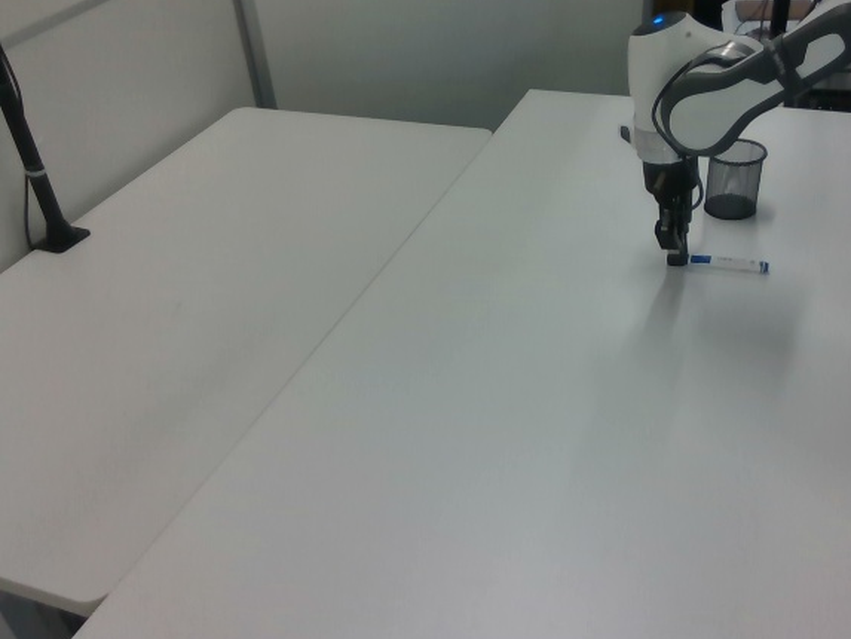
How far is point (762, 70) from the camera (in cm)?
99.4
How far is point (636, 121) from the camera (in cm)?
120.2
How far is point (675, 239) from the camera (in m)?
1.26
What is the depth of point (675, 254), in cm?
131.6
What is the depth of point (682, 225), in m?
1.28
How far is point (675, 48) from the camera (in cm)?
111.7
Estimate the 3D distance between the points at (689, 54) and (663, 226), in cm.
23.6
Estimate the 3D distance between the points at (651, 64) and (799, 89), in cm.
20.6
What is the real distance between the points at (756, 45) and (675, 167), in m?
0.18
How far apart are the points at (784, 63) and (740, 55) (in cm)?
11.5
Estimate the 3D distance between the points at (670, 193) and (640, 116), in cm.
11.8
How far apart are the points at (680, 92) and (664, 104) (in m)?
0.03
